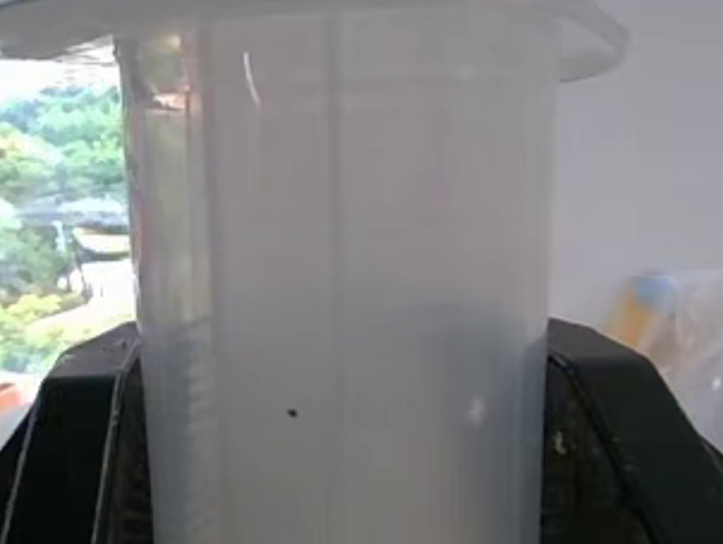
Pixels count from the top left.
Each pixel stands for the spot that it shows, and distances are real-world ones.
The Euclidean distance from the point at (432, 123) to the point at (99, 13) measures 3 cm.
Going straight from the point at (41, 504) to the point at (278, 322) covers 2 cm.
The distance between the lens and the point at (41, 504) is 7 cm.
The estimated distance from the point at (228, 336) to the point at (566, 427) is 3 cm.
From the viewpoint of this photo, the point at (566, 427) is 8 cm away.
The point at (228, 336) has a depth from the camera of 8 cm.
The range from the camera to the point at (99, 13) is 7 cm.
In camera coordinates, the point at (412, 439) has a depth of 8 cm.
